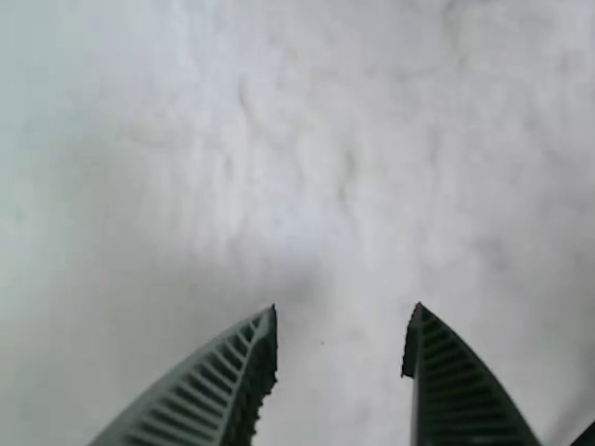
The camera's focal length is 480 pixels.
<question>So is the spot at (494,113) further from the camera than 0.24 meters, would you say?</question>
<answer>no</answer>
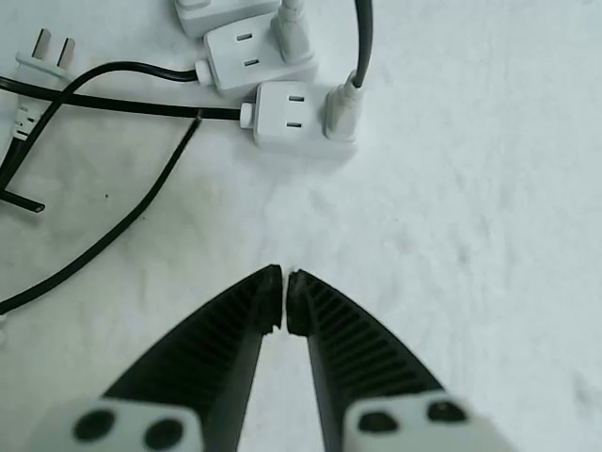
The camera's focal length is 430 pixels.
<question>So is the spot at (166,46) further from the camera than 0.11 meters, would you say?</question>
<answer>yes</answer>
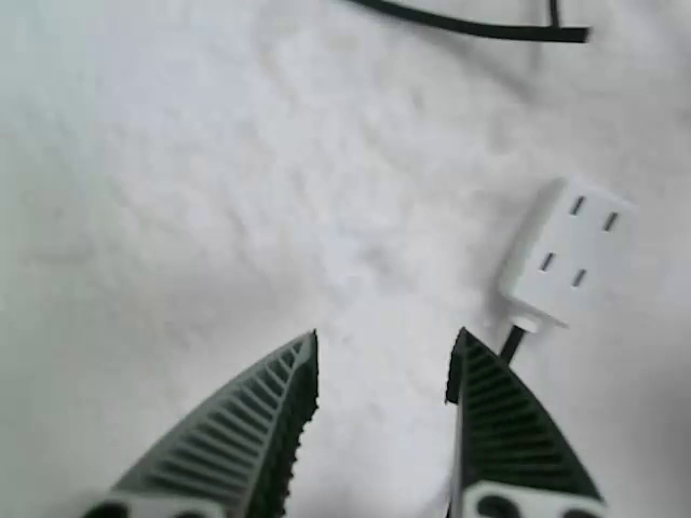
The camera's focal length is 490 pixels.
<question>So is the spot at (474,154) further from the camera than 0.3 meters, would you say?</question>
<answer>no</answer>
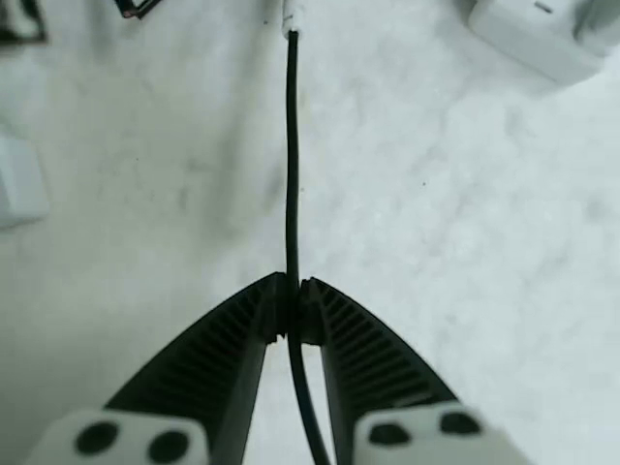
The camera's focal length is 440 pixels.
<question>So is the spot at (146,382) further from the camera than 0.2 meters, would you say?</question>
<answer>no</answer>
